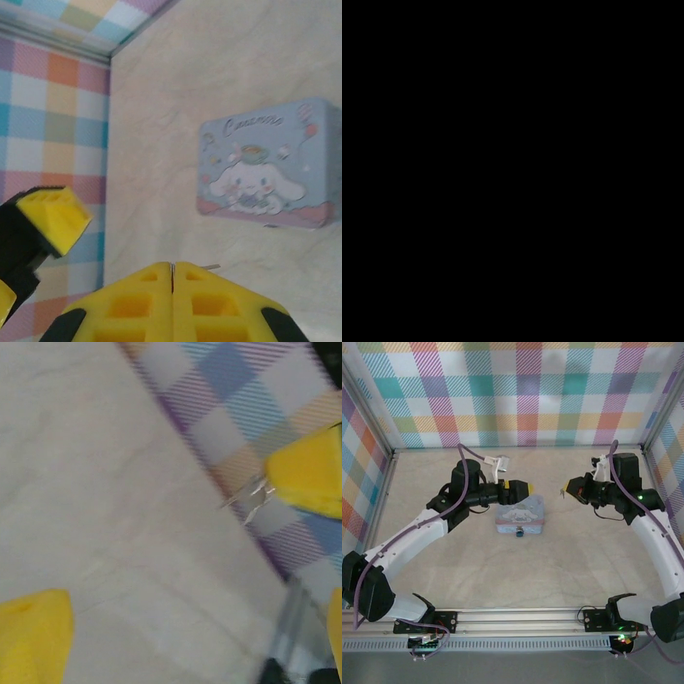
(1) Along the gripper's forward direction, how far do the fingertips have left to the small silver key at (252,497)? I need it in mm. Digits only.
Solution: 98
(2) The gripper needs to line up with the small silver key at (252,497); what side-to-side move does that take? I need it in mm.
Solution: right: 27
